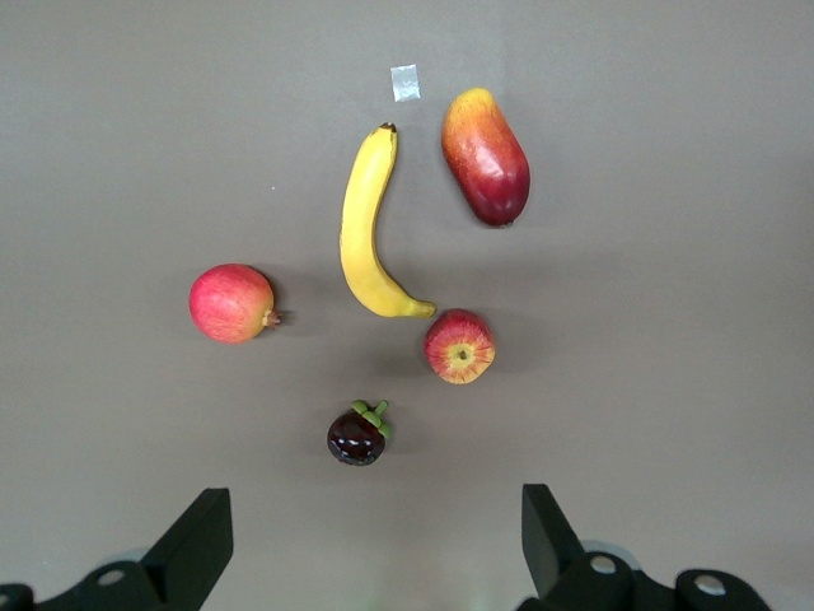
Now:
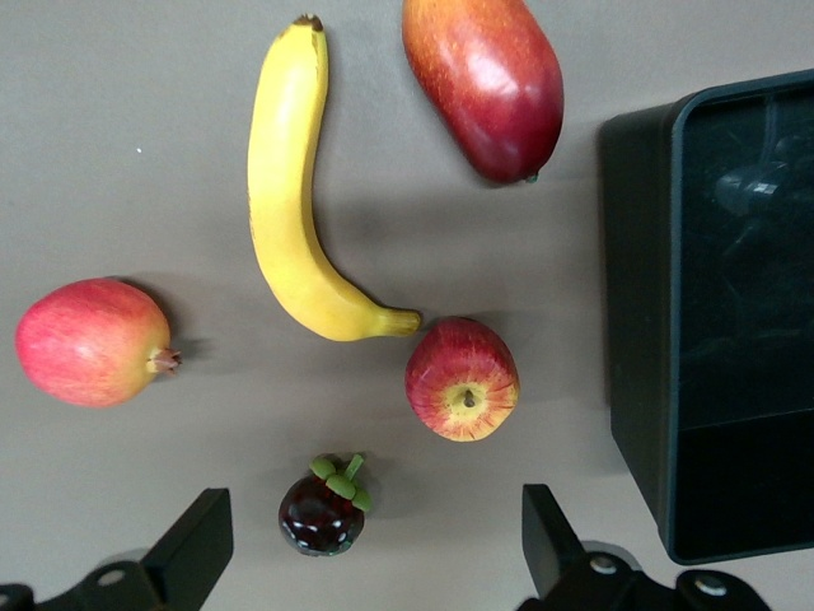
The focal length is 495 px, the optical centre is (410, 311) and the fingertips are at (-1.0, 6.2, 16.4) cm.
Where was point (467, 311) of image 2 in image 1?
[466, 306]
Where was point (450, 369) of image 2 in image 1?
[453, 334]
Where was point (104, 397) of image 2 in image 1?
[237, 335]
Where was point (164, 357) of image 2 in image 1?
[273, 315]
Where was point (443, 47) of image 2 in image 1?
[463, 149]
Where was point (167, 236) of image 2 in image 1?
[280, 241]
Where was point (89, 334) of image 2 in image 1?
[238, 293]
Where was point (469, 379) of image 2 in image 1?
[464, 341]
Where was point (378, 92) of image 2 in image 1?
[422, 166]
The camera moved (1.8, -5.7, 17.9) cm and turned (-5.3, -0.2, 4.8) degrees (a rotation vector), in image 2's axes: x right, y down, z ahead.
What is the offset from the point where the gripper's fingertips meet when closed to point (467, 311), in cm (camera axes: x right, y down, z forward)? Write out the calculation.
In image 1: (466, 306)
Lens distortion: small
Corrected for the turn = (466, 306) rotated by (5.3, 0.2, -4.8) degrees = (466, 255)
Disparity in y = 255 - 311 = -56 px
Pixels from centre = 255 - 311 = -56 px
Depth = (focal length * move down - pixels from centre * move ahead) / disparity = (495 * (-5.7) - (-56) * 17.9) / (-56) = (-2821.5 - (-1002.4)) / (-56) = -1819.1 / (-56) = 32.5 cm
Right of the camera = (x - centre x) * depth / focal length = (467 - 410) * 32.5 / 495 = 3.7 cm
Down from the camera = (y - centre y) * depth / focal length = (311 - 311) * 32.5 / 495 = 0.0 cm
From the fingertips = (right, down, depth) - fingertips = (3.7, 0.0, 32.5) - (-1.0, 6.2, 16.4) = (4.7, -6.2, 16.1) cm
Between the fingers? no
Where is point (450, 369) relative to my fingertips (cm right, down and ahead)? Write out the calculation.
In image 1: (453, 334)
Lens distortion: small
Corrected for the turn = (453, 334) rotated by (5.3, 0.2, -4.8) degrees = (455, 284)
Disparity in y = 284 - 369 = -85 px
Pixels from centre = 284 - 311 = -27 px
Depth = (focal length * move down - pixels from centre * move ahead) / disparity = (495 * (-5.7) - (-27) * 17.9) / (-85) = (-2821.5 - (-483.3)) / (-85) = -2338.2 / (-85) = 27.5 cm
Right of the camera = (x - centre x) * depth / focal length = (450 - 410) * 27.5 / 495 = 2.2 cm
Down from the camera = (y - centre y) * depth / focal length = (369 - 311) * 27.5 / 495 = 3.2 cm
From the fingertips = (right, down, depth) - fingertips = (2.2, 3.2, 27.5) - (-1.0, 6.2, 16.4) = (3.2, -3.0, 11.1) cm
Between the fingers? no
